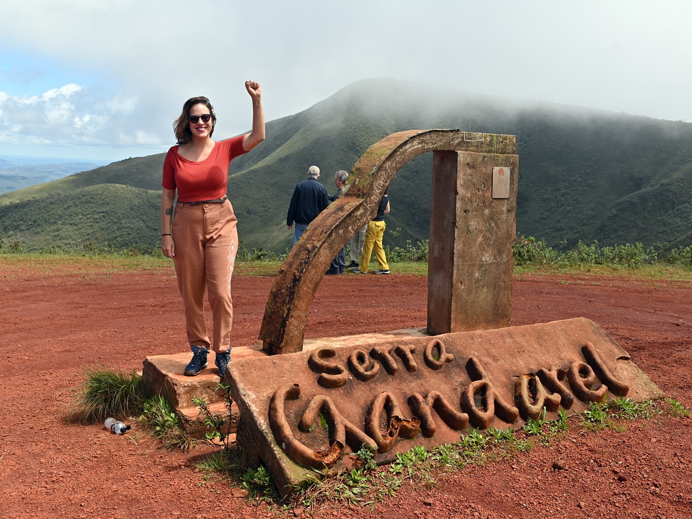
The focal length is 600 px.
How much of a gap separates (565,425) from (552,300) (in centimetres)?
434

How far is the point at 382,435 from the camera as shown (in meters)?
3.35

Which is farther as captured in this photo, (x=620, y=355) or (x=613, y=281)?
(x=613, y=281)

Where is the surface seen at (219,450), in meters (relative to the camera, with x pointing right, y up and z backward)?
(-0.74, -1.12, -3.55)

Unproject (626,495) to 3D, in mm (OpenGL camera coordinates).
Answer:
(1464, -1232, -3155)

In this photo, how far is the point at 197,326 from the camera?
387cm

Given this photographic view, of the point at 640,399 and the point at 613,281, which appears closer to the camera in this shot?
the point at 640,399

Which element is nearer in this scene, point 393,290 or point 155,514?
point 155,514

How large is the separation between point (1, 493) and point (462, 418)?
254cm

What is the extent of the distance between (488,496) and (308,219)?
6.64 m

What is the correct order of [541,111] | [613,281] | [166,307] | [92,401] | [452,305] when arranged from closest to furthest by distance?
[92,401]
[452,305]
[166,307]
[613,281]
[541,111]

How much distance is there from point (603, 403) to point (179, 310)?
481 cm

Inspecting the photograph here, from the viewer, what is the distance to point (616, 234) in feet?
104

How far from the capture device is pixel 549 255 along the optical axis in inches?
480

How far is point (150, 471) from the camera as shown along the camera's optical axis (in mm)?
3294

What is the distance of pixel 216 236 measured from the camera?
12.3 ft

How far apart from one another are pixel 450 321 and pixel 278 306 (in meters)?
1.54

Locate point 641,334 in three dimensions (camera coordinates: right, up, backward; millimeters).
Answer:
(3113, -787, -6365)

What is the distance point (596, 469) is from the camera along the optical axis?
342cm

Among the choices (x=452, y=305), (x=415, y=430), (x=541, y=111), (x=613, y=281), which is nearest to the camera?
(x=415, y=430)

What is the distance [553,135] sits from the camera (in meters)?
49.0

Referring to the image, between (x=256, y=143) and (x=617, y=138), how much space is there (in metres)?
47.1

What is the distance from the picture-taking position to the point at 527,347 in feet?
14.5
